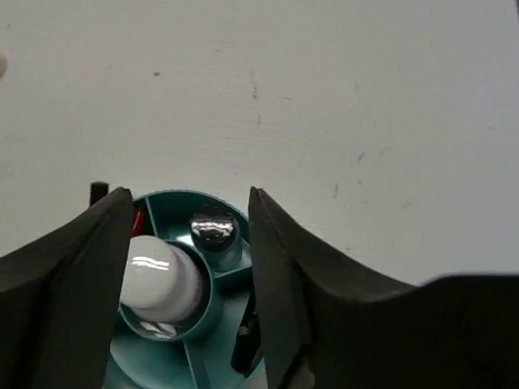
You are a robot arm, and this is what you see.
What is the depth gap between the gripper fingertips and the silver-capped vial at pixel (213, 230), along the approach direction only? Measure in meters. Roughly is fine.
0.06 m.
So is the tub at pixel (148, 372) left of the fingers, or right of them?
Left.
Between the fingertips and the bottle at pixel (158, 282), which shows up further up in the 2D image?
The fingertips.
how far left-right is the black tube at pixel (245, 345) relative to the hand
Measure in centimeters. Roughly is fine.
Right by 3 cm.
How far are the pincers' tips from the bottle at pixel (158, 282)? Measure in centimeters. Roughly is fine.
8 cm.
